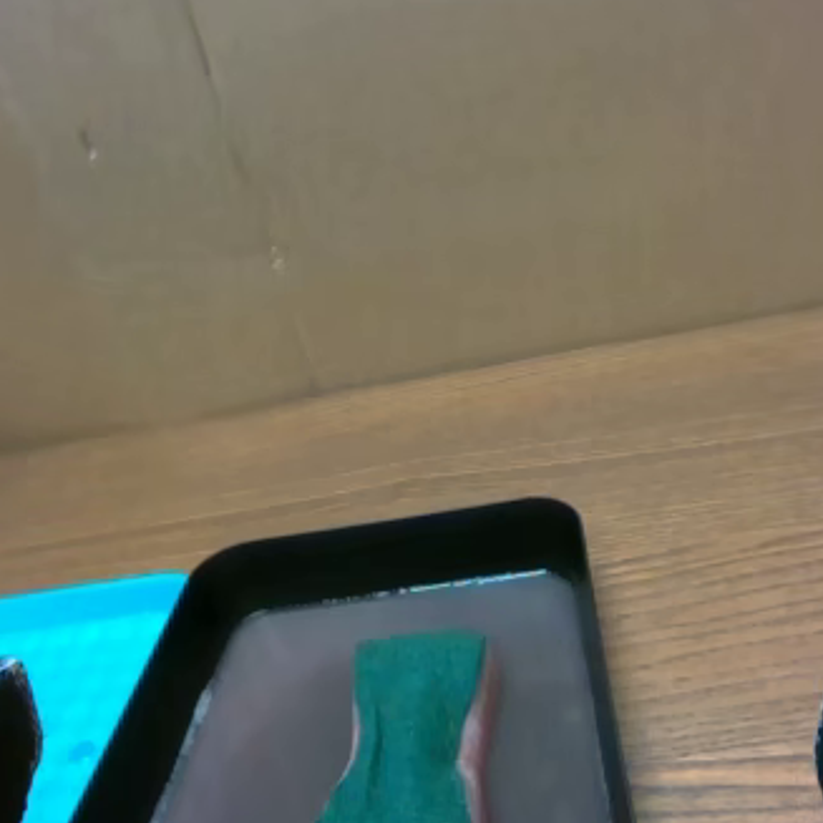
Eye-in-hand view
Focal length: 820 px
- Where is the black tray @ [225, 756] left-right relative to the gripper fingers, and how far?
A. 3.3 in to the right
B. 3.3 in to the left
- B. 3.3 in to the left
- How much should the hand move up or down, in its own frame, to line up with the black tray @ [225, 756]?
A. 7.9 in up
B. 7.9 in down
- B. 7.9 in down
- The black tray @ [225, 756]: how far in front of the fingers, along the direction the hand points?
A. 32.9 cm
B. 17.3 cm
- B. 17.3 cm
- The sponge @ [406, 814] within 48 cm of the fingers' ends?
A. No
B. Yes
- B. Yes
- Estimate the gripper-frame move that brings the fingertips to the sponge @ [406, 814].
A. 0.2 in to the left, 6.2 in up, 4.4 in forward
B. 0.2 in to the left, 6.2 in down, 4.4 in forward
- B. 0.2 in to the left, 6.2 in down, 4.4 in forward
